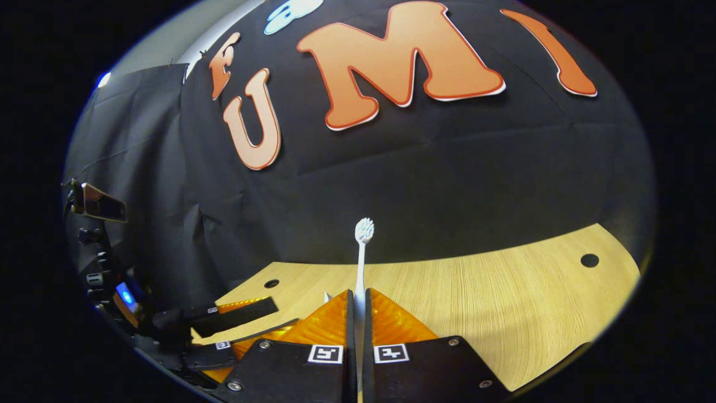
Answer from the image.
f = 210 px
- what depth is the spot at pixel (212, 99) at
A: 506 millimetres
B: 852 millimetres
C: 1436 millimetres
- A
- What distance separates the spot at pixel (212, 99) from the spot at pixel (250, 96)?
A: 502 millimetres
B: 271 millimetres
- B
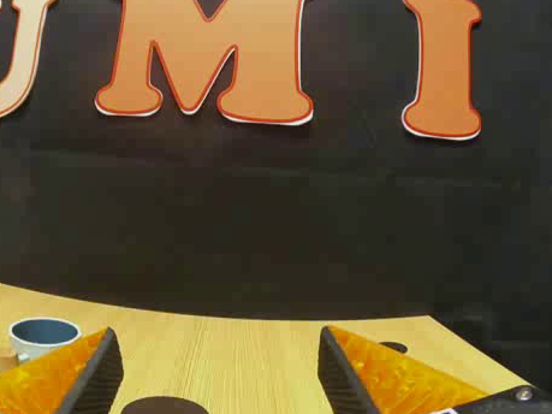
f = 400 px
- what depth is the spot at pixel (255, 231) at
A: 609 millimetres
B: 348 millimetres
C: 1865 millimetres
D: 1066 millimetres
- A
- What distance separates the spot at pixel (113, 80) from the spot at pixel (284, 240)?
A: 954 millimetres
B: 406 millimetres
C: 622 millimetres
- B
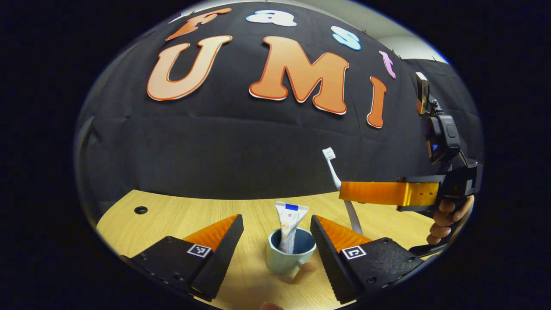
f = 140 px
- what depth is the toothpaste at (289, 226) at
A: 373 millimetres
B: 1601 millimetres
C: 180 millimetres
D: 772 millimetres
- C
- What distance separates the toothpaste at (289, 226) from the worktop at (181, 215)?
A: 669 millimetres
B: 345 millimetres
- B
